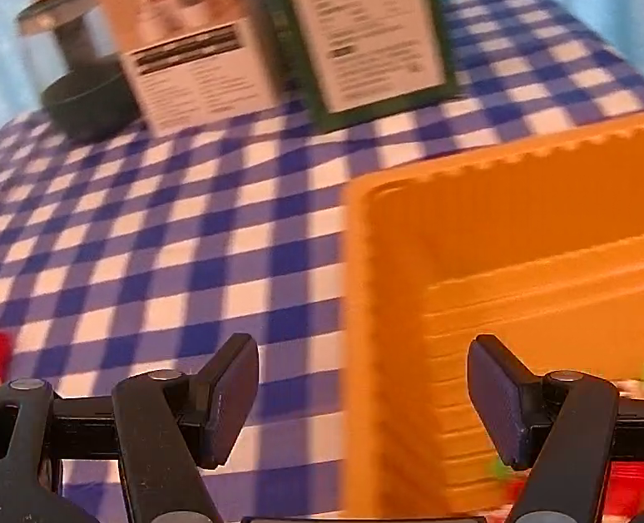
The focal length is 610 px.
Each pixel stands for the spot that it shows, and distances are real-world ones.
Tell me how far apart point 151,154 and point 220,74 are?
100 millimetres

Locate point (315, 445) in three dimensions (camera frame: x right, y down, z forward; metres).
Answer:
(-0.004, 0.090, 0.296)

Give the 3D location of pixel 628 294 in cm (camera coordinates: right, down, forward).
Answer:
(16.0, 2.0, 30.1)

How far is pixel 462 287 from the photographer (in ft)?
1.121

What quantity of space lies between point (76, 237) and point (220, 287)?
0.174 meters

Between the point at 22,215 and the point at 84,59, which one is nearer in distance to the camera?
the point at 22,215

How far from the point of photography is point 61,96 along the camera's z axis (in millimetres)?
634

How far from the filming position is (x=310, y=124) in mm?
534

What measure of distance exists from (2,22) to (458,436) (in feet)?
3.421

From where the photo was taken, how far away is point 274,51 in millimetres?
596

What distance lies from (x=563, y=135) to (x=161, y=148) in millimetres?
395

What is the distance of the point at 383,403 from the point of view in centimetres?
23.5

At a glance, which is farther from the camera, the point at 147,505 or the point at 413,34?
the point at 413,34

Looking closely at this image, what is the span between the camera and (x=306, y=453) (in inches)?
11.55

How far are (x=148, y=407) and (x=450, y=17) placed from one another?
0.645m

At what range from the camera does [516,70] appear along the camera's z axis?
0.506 meters

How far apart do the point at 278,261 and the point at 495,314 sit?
148 millimetres

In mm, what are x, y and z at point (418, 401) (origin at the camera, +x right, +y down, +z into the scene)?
(42, 62, 269)

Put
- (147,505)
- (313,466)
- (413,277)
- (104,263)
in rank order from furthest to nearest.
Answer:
(104,263) → (413,277) → (313,466) → (147,505)

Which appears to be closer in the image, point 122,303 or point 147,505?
point 147,505

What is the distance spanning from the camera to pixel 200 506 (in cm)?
6.5

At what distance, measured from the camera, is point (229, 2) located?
0.517 m

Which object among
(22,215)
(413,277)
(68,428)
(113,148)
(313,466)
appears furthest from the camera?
(113,148)
